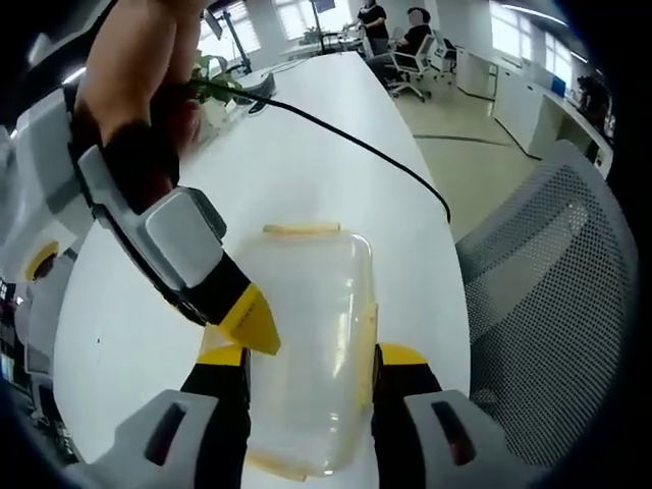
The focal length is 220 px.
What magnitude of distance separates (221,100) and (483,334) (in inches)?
28.58

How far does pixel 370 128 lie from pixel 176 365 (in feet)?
1.63

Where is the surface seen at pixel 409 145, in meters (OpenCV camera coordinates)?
(0.149, -0.173, 0.320)

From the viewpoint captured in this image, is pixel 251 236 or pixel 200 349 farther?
pixel 251 236

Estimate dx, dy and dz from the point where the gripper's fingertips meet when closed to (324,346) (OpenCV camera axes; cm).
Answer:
(0.5, 4.4, 6.2)

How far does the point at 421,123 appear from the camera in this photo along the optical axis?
5.867 feet

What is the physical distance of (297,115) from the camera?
469 millimetres

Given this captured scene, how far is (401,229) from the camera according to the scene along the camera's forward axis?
0.776 ft

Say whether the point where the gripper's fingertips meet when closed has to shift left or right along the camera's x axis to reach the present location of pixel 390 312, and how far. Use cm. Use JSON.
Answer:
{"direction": "right", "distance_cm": 6.7}

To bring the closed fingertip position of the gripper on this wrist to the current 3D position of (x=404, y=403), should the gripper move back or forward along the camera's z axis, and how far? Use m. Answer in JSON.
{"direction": "back", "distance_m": 0.072}

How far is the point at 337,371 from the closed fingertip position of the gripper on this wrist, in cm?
8.0

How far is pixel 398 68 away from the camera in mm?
1732

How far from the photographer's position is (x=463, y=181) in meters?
1.31

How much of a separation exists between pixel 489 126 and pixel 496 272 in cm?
271.7

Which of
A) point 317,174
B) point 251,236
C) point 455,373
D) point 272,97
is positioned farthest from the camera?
point 272,97

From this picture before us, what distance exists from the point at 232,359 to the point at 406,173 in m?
0.30

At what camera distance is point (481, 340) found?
6.55 inches

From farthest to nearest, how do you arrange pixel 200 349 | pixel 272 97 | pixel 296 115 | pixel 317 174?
pixel 272 97
pixel 296 115
pixel 317 174
pixel 200 349

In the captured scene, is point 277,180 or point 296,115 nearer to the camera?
point 277,180

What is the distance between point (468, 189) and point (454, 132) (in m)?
0.86

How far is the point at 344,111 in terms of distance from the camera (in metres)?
0.43

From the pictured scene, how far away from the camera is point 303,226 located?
0.27m

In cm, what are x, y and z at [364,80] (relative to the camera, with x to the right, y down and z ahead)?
(14.2, -55.4, 56.0)

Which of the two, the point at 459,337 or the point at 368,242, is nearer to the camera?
the point at 459,337

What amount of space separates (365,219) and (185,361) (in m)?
0.28

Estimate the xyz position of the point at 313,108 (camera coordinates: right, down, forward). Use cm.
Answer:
(-2.3, -35.5, 47.7)

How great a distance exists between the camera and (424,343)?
0.546ft
